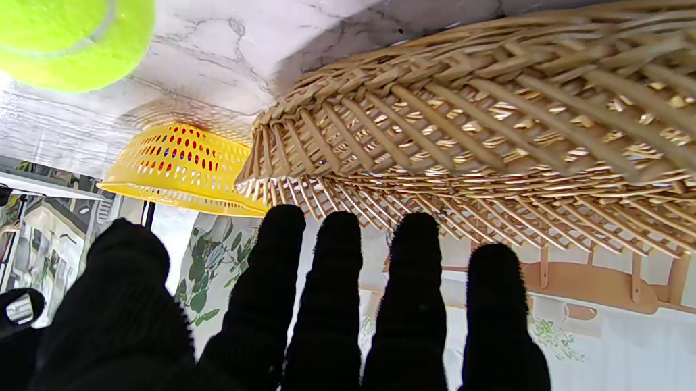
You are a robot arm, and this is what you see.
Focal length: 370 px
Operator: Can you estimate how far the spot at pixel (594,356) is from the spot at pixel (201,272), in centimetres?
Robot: approximately 92.6 cm
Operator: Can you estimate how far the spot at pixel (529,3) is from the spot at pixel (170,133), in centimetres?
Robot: approximately 29.7 cm
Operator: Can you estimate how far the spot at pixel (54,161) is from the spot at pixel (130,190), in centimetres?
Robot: approximately 45.2 cm
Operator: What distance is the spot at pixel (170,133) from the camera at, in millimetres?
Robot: approximately 329 mm
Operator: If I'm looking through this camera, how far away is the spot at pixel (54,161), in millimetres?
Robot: approximately 687 mm
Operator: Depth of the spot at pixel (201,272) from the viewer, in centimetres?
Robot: approximately 105.2 cm
